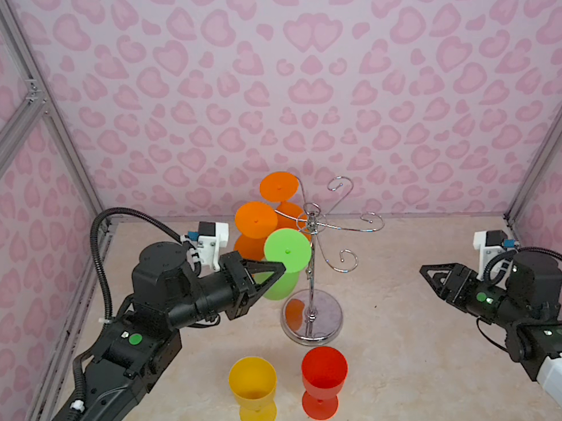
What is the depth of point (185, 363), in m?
0.945
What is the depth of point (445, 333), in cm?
100.1
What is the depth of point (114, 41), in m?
0.887
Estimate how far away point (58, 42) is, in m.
0.884
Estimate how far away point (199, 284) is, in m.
0.592
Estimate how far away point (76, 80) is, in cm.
94.5
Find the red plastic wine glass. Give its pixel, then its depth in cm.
(324, 370), 76.4 cm
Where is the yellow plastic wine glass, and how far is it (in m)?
(251, 379), 0.804 m
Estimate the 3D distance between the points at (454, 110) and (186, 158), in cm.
66.9
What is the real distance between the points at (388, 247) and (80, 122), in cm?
83.6
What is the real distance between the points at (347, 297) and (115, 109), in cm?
70.9
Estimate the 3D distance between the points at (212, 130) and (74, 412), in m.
0.761
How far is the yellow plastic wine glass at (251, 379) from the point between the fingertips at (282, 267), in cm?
25.9
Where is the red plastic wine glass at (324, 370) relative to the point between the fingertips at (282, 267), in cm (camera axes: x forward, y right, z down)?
9.4, 7.4, 18.7
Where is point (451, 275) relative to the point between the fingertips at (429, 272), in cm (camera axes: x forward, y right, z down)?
-7.0, 1.5, 0.2
